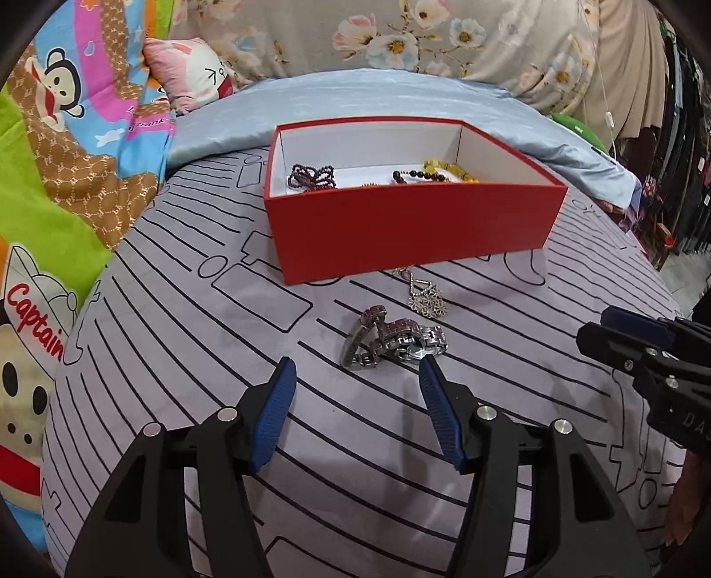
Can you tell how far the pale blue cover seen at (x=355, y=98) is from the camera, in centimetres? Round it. Estimated at 51cm.
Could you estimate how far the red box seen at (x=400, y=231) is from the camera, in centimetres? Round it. 17cm, roughly.
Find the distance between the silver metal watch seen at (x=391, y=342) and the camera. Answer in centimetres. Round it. About 14cm.
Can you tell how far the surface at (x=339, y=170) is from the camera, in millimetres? 301mm, roughly.
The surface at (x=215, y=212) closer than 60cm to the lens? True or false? true
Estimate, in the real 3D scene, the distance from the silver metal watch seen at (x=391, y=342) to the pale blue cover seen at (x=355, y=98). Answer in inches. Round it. They're about 23in apart.
